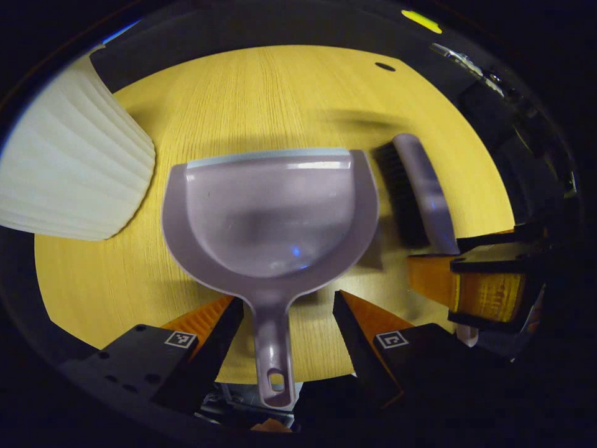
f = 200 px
What is the depth value of pixel (130, 245)?
Options: 9.1 cm | 4.6 cm | 18.0 cm | 35.5 cm
18.0 cm
I want to know how far pixel (252, 120) is from the camera.
Options: 81.6 cm | 34.3 cm | 22.2 cm | 52.9 cm
22.2 cm
Tell me how far into the scene pixel (148, 210) sits, measured from the camera.
Options: 19.1 cm | 9.3 cm
19.1 cm
What depth would a depth sensor at the camera report for pixel (176, 325)?
Options: 13.0 cm | 8.4 cm
8.4 cm
Guess how far pixel (277, 85) is from the lens.
Options: 35.0 cm | 24.4 cm | 50.2 cm
24.4 cm
Which of pixel (394, 97) and pixel (180, 132) is at the front, depth-wise?
Options: pixel (394, 97) | pixel (180, 132)
pixel (180, 132)
What distance separates pixel (394, 97) from pixel (277, 85)?
Options: 30.0 cm | 10.2 cm | 14.6 cm | 21.0 cm
21.0 cm
